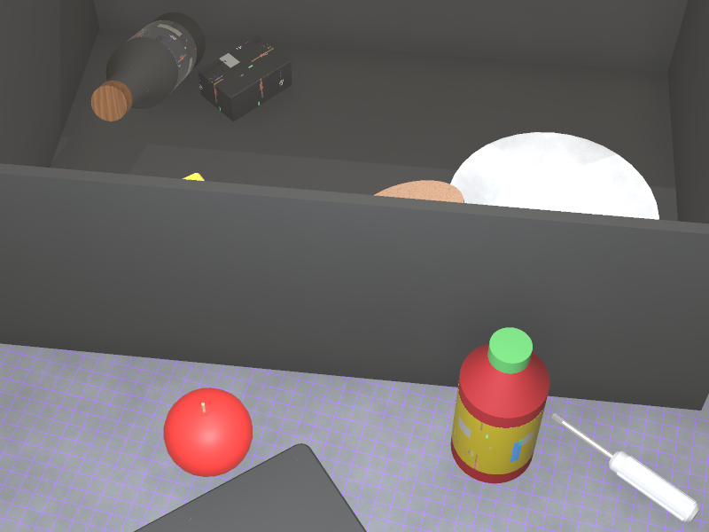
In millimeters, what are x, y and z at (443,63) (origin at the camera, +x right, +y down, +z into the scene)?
(90, -205, 1204)

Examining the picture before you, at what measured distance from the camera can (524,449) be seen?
0.890 metres

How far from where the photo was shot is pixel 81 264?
0.898m

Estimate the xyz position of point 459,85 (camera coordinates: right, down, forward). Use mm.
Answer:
(104, -179, 1185)

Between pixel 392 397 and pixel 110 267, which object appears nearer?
pixel 110 267

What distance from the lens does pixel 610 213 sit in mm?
1077

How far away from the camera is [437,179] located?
3.639 ft

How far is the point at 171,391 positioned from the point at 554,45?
519mm

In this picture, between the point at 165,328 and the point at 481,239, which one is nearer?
the point at 481,239

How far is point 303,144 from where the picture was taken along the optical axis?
3.728 ft

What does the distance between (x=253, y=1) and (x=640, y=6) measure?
1.235ft

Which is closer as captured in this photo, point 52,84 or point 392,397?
point 392,397

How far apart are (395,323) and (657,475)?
0.755ft

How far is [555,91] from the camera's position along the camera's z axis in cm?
118.0

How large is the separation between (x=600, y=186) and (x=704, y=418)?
0.244 metres

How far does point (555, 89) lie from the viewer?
1181 millimetres

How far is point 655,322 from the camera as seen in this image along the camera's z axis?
2.869 feet

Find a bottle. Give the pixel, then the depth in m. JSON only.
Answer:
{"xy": [499, 408], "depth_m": 0.841}
